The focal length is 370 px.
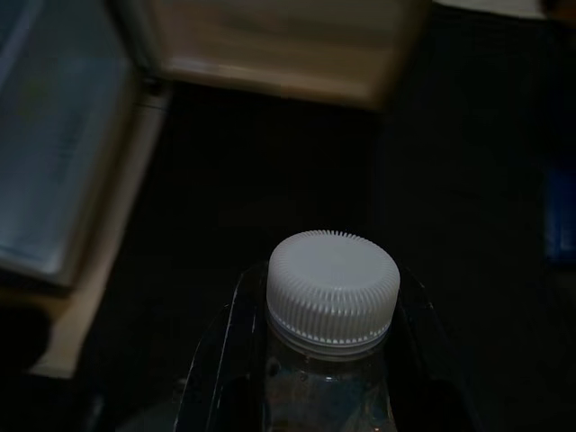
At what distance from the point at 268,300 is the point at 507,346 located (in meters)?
0.521

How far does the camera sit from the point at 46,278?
0.425 metres

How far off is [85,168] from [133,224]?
96mm

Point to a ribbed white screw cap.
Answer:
(332, 287)

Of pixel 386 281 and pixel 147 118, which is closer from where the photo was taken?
pixel 386 281

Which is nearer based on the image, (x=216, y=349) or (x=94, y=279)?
(x=216, y=349)

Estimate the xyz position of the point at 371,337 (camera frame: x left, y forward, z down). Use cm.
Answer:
(-1.5, 6.8, 2.4)

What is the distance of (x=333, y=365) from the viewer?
0.069m

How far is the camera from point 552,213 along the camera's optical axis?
1.781 ft

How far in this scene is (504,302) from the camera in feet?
1.627

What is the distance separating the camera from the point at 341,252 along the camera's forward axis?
7.5 cm

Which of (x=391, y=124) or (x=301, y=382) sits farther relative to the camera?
(x=391, y=124)

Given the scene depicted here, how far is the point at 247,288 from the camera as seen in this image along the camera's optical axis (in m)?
0.079

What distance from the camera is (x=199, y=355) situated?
0.215 feet

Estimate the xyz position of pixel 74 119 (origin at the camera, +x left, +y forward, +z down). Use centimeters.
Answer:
(26.4, 44.3, -11.2)

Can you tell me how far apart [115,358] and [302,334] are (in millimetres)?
470

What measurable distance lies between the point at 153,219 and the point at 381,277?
494mm

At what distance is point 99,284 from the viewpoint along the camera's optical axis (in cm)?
48.0
